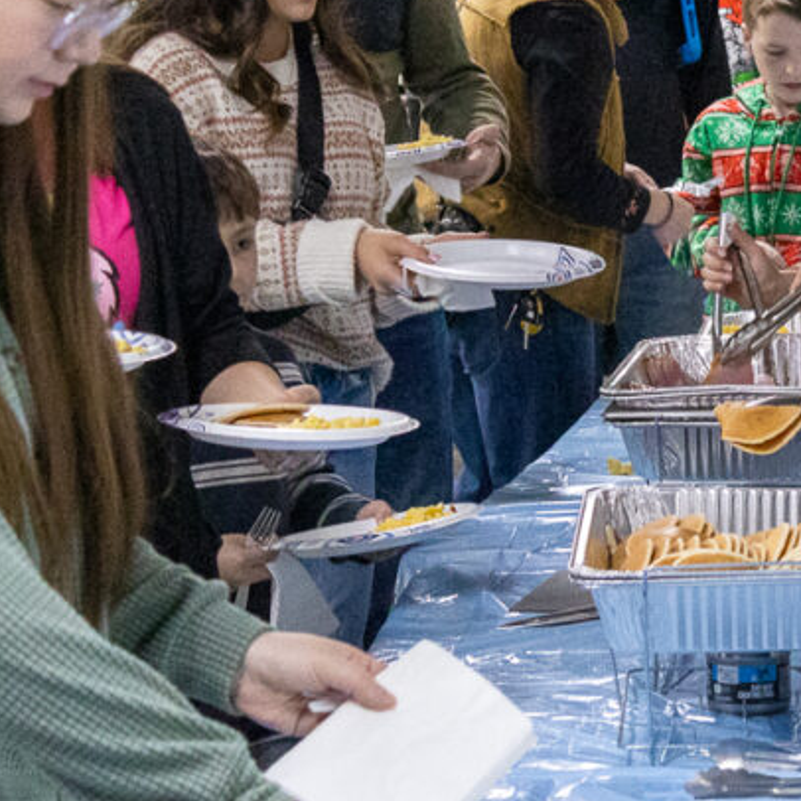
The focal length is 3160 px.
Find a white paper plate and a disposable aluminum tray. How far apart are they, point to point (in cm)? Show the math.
White paper plate: at (289, 435), depth: about 314.7 cm
Disposable aluminum tray: at (732, 590), depth: about 292.1 cm
Gap in the image plane: about 45.5 cm
Depth gap = 314.7 - 292.1 = 22.6 cm
Straight-line distance = sqrt(gap in the image plane^2 + depth gap^2) = sqrt(45.5^2 + 22.6^2) = 50.8 cm
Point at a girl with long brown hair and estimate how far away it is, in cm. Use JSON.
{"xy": [40, 371], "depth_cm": 232.7}
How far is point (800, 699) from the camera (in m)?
3.119
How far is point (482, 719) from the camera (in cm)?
229.8
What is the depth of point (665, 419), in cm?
371.3
